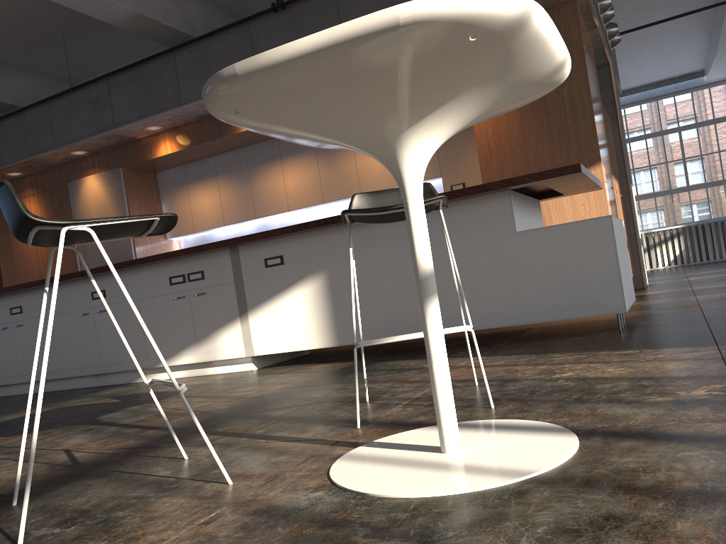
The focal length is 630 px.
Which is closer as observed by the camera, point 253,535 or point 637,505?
point 637,505

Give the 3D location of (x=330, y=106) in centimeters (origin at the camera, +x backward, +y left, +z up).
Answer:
(-139, 13, 40)

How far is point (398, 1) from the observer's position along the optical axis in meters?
5.65

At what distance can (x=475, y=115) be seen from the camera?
5.09ft

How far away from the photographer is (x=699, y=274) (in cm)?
863

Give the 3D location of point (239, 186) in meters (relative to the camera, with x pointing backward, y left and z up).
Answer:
(-7.74, 1.85, 1.22)

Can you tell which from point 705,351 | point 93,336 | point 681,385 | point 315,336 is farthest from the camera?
point 93,336

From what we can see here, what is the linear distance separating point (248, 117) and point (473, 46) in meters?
0.56

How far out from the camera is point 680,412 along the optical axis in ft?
5.38

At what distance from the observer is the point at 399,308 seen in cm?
405

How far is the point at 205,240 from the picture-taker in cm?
831

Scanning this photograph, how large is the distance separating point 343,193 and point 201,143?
176cm

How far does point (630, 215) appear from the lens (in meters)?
7.48

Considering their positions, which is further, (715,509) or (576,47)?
(576,47)

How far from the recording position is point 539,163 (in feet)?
18.7

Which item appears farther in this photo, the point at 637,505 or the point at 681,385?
the point at 681,385

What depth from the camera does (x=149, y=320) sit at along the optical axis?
4936 mm

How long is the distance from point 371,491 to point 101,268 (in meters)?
4.27

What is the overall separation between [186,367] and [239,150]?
3.67m

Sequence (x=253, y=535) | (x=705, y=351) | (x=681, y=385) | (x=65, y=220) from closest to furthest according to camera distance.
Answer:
(x=253, y=535)
(x=65, y=220)
(x=681, y=385)
(x=705, y=351)

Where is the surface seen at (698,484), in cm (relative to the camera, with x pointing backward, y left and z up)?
(-113, -56, -36)

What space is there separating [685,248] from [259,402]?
41.2 feet

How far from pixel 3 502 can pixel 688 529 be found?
5.82ft
